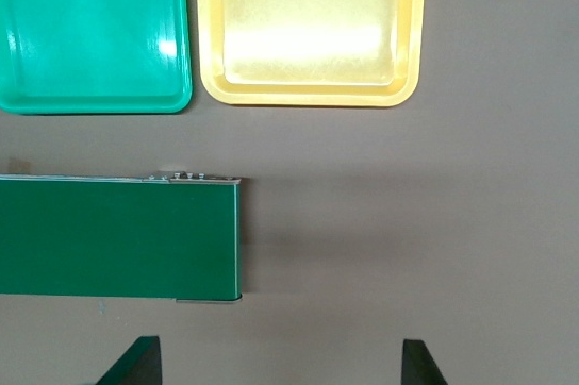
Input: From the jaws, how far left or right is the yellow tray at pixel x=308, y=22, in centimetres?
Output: 0.9 cm right
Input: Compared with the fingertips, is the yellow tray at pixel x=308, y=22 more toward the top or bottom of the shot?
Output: top
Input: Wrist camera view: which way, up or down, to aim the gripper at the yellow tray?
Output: up
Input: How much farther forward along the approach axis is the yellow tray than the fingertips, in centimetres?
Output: 37.6 cm
